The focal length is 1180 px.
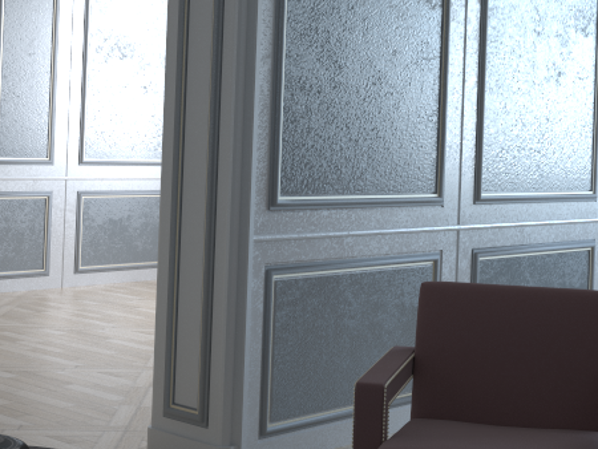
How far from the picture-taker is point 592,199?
4.70 metres

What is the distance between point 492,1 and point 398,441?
2.22 meters

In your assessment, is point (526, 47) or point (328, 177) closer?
point (328, 177)

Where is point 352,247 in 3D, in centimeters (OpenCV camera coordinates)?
(17, 7, 369)

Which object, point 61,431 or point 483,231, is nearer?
point 61,431

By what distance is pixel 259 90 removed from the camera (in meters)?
3.36

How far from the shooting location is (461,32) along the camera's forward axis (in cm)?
401

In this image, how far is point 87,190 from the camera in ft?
24.2

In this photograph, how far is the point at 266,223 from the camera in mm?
3415

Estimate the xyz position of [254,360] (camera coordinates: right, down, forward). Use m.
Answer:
(-0.12, 0.39, 3.42)

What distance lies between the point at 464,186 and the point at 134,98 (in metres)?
3.91

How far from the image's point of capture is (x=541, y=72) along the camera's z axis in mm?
4384

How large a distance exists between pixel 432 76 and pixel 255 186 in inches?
34.4

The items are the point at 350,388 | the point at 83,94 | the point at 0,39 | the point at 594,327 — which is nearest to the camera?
the point at 594,327

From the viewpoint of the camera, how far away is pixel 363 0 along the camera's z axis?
11.9 feet

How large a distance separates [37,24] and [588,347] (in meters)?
5.13

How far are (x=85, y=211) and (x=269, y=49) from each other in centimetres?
422

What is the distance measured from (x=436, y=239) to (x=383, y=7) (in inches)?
32.3

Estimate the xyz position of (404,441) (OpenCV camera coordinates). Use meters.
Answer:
(0.21, 0.42, 2.34)

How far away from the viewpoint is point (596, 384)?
2.62 m

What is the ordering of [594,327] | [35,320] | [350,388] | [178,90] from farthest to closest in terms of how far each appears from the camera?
1. [35,320]
2. [350,388]
3. [178,90]
4. [594,327]

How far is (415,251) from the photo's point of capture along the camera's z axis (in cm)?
392

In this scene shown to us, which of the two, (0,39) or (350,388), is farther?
(0,39)
